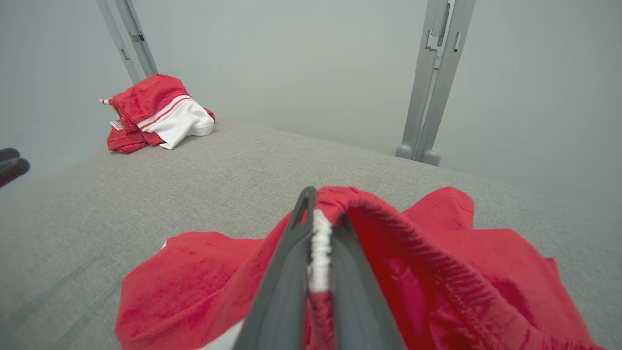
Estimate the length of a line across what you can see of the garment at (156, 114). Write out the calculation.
Actual size ≈ 15.1 cm
Edges: (110, 133), (193, 99)
Size in the image = √((193 − 110)² + (133 − 99)²) = 90 px
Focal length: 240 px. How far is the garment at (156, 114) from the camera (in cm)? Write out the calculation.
Distance = focal length × actual size / size in the image = 240 × 15.1 / 90 = 40.3 cm
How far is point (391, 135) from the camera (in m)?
0.63
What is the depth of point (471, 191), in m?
0.29
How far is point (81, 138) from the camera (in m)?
0.75
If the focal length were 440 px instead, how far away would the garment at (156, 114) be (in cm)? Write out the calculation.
Distance = focal length × actual size / size in the image = 440 × 15.1 / 90 = 73.8 cm
